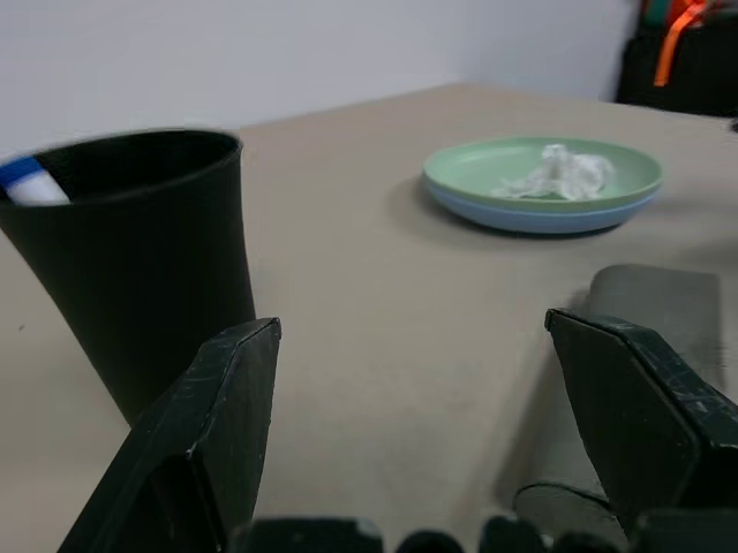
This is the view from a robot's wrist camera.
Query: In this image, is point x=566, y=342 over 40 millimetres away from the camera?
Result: yes
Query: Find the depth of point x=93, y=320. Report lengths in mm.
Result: 158 millimetres
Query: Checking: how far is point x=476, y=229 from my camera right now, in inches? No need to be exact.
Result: 14 inches
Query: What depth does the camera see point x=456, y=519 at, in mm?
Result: 163 millimetres
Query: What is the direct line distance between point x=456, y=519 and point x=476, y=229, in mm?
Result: 231 millimetres
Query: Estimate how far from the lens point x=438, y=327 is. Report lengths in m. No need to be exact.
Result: 0.25 metres
